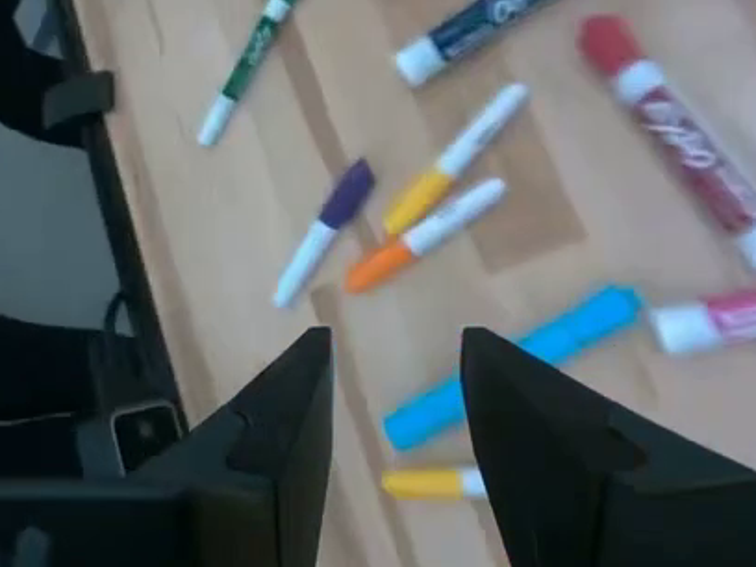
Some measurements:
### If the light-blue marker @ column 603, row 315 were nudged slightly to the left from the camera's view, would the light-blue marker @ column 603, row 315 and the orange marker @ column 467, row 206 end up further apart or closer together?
closer together

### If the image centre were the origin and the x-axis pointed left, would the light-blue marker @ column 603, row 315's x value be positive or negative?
negative

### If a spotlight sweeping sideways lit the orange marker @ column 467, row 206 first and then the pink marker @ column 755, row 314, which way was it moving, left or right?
right

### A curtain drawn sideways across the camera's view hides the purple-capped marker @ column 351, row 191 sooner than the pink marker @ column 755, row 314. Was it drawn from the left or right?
left

